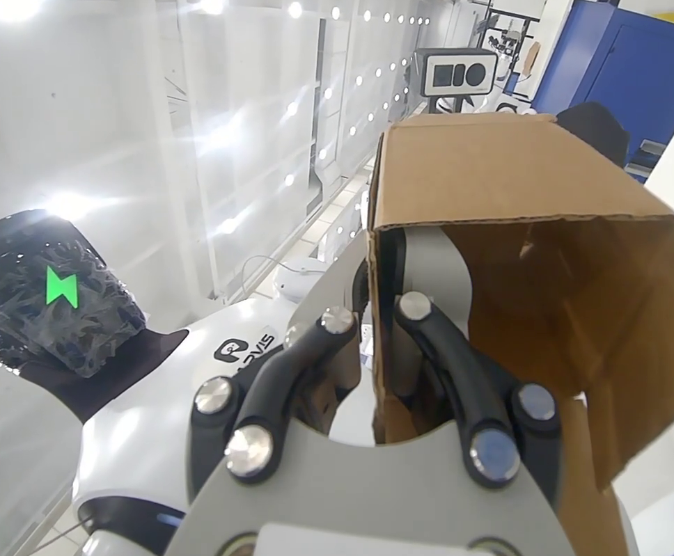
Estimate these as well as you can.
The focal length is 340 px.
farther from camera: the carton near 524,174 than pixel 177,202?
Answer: no
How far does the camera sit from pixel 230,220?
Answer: about 4.57 m
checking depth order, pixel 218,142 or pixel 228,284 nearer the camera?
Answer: pixel 218,142
